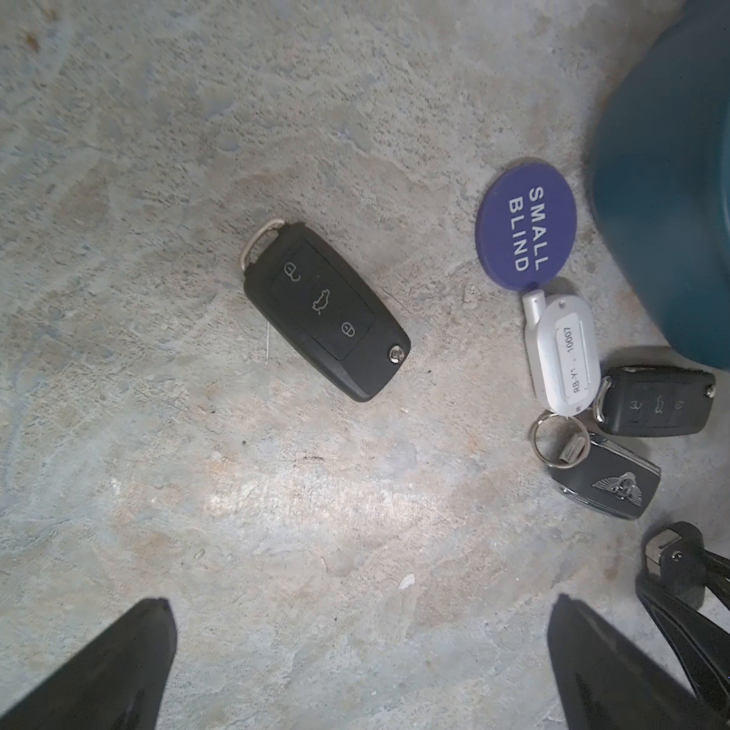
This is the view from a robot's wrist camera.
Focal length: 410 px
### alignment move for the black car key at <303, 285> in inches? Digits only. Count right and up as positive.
[-0.8, 2.1]

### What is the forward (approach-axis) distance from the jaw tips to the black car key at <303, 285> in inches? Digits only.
3.0

